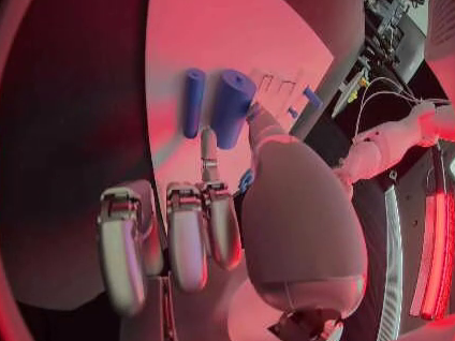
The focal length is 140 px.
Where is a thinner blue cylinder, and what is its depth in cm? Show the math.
Pixel: (193, 103)
Endpoints: (191, 137), (196, 69)
Apparent size = √((196 - 191)² + (137 - 69)²) = 68 px
Actual size ≈ 4.8 cm
Distance = focal length × actual size / apparent size = 140 × 4.8 / 68 = 9.9 cm
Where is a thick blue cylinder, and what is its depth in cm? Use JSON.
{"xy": [232, 106], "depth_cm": 11.9}
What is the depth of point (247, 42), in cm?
11.1
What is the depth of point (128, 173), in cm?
11.5
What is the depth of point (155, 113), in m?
0.097
